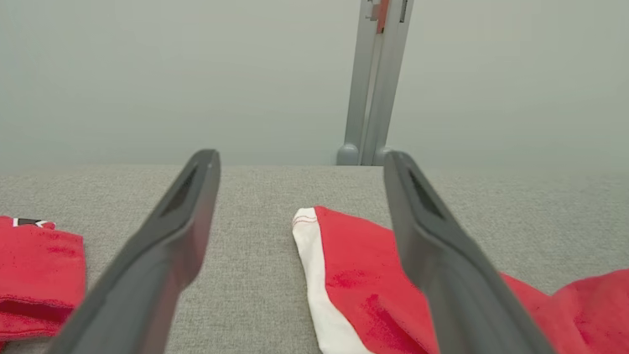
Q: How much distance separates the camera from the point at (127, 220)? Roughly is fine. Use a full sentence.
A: The point at (127, 220) has a depth from the camera of 33 centimetres.
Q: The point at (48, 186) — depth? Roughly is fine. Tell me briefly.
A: The depth of the point at (48, 186) is 37 centimetres.
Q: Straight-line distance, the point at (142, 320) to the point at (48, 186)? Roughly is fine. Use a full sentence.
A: The segment joining the point at (142, 320) and the point at (48, 186) has a length of 38 centimetres.
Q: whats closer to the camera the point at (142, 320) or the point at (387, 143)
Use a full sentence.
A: The point at (142, 320) and the point at (387, 143) differ in depth, and the closer of them is the point at (142, 320).
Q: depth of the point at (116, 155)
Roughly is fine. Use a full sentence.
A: By my estimate, the point at (116, 155) is 70 centimetres from the camera.
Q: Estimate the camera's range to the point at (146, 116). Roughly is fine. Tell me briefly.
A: The point at (146, 116) is at a depth of 67 centimetres.
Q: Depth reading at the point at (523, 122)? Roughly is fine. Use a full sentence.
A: The point at (523, 122) appears at a camera distance of 75 centimetres.
